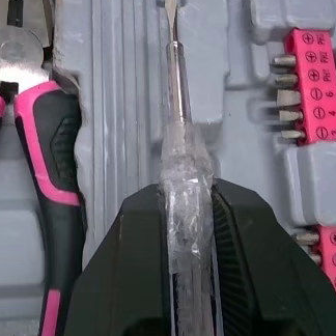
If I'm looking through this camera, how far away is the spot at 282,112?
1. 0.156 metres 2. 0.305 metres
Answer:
1
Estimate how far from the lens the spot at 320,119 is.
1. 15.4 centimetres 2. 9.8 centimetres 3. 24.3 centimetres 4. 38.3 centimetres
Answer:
1
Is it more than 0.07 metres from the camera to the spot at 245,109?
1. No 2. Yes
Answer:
2
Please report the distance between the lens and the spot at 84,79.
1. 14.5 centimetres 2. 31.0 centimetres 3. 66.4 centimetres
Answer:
1
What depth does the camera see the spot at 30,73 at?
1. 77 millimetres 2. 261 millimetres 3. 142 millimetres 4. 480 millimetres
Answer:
3
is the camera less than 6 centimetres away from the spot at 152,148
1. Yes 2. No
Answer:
2
